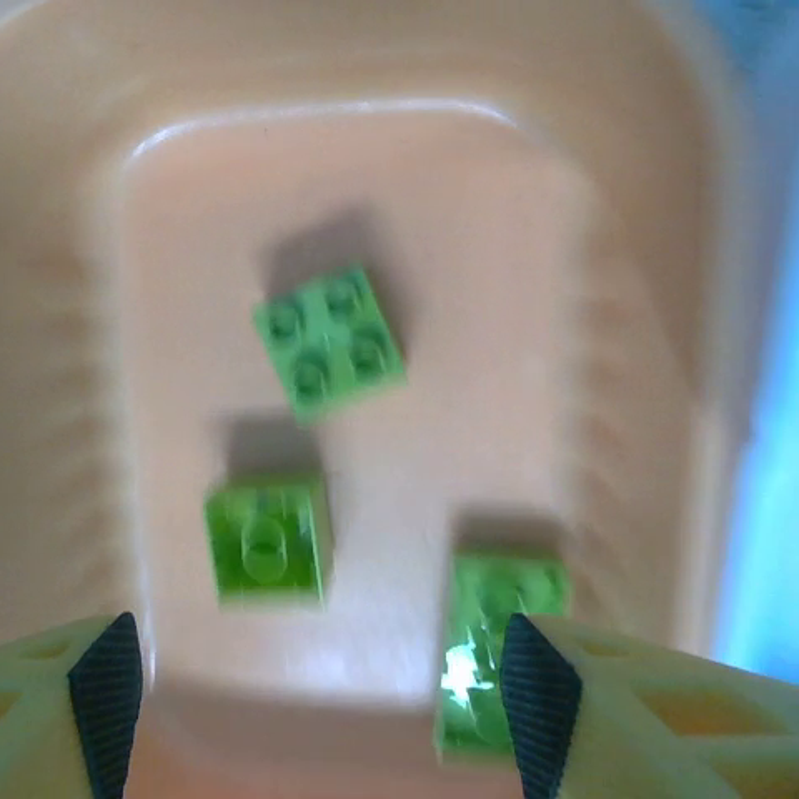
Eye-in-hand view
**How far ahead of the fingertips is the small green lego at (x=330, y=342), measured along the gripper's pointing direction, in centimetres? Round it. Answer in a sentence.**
The forward distance from the fingertips along the tool axis to the small green lego at (x=330, y=342) is 9 cm.

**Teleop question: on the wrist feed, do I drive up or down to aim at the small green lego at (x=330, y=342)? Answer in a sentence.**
To point straight at the small green lego at (x=330, y=342), the robot's hand shifts in its camera picture up.

